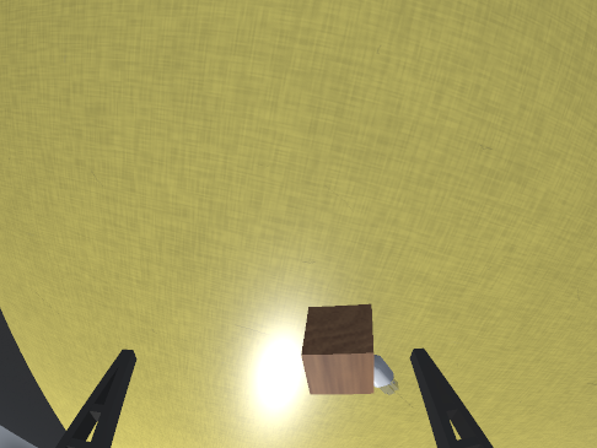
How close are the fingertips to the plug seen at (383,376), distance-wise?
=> 14.9 cm
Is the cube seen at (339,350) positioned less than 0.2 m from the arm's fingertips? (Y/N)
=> Y
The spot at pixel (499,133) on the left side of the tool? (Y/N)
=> N
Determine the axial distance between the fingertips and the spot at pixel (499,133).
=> 7.3 cm
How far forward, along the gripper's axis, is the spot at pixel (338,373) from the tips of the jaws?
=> 4.8 cm
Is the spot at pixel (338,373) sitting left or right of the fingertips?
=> right
